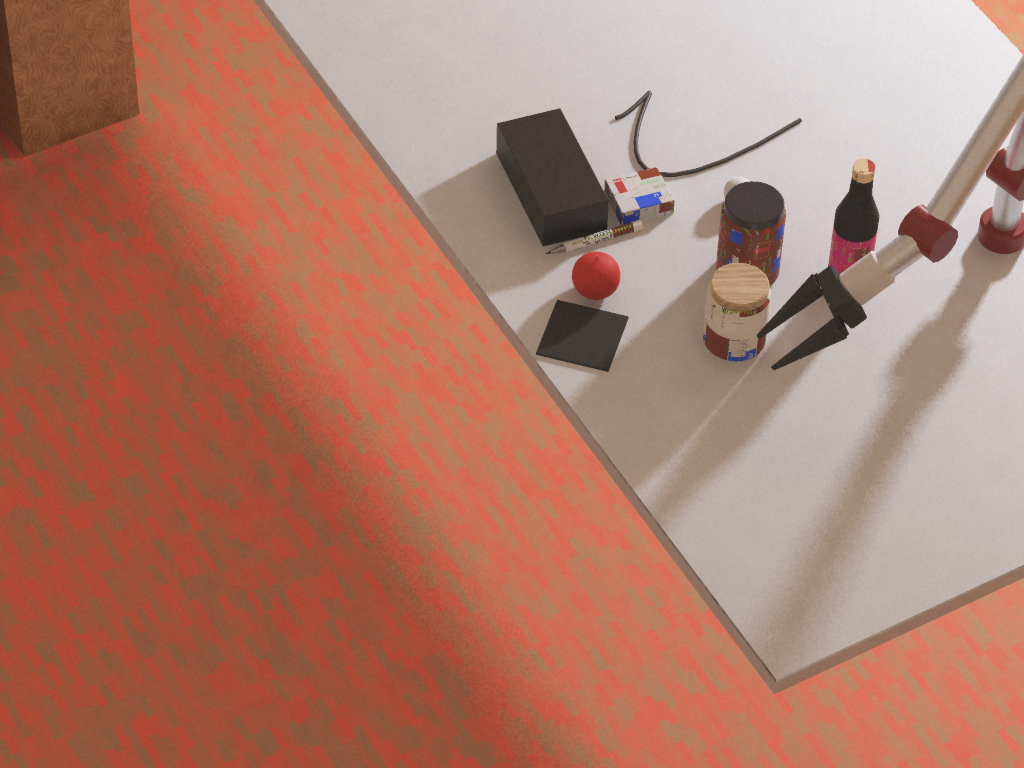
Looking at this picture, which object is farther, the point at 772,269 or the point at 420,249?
the point at 420,249

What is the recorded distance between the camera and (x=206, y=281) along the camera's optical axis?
18.640ft

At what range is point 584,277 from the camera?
446.7 cm

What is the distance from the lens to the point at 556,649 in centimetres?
518.0

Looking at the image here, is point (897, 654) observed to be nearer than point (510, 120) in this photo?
No

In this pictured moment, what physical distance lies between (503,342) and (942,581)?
5.072ft

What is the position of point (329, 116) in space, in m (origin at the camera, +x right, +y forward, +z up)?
(-0.331, 5.953, 0.486)

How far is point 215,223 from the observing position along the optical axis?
5772 millimetres

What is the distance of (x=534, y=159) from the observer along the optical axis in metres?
4.597

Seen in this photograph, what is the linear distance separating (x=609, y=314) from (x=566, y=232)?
0.501 feet

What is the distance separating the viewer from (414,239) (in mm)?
5756

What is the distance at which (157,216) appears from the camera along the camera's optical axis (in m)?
5.781

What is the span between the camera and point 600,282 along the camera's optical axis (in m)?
4.465

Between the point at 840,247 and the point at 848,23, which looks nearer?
the point at 840,247

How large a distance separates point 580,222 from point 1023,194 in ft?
2.003

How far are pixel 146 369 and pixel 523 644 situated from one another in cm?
85.2

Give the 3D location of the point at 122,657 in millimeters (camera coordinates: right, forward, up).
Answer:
(-612, 5153, -430)
